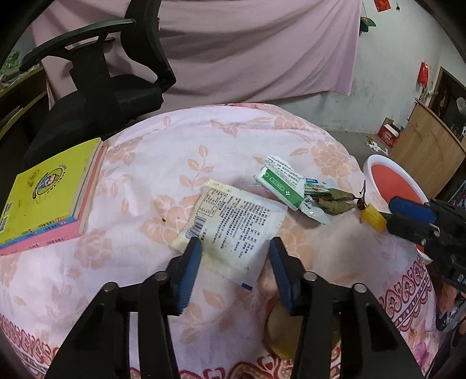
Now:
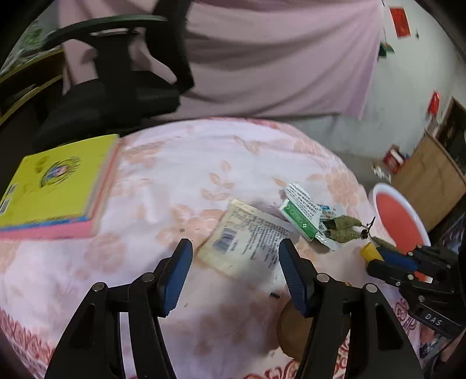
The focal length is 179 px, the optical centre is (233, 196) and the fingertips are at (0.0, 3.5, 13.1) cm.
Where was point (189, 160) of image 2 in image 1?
[167, 150]
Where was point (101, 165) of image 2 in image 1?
[86, 168]
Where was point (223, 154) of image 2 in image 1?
[201, 139]
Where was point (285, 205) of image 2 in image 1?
[263, 173]
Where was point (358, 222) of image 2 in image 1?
[351, 195]
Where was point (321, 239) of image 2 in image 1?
[308, 213]
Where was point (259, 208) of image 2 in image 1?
[237, 187]
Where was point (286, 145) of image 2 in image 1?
[266, 122]
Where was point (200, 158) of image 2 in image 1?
[178, 147]
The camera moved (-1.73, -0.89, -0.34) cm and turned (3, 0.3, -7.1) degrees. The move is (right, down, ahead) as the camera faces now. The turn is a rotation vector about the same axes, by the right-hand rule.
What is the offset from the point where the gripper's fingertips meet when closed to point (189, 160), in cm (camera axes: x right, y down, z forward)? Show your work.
In image 1: (167, 150)
Lens distortion: too large to triangulate
Depth by eye ≈ 16.9 cm
Right of the camera ≈ -4.3 cm
Down from the camera ≈ -3.6 cm
From the fingertips = (right, down, depth) − fingertips = (-4.3, -3.6, 16.9) − (0.0, 3.5, 13.1) = (-4.3, -7.1, 3.8) cm
If I closed now, would that point be between the fingertips? no
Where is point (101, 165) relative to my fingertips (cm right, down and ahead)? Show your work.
In image 1: (86, 168)
Lens distortion: too large to triangulate
Depth by eye ≈ 14.1 cm
Right of the camera ≈ -13.2 cm
Down from the camera ≈ -3.1 cm
From the fingertips = (right, down, depth) − fingertips = (-13.2, -3.1, 14.1) − (0.0, 3.5, 13.1) = (-13.2, -6.6, 1.0) cm
If I closed now, would that point be between the fingertips? no
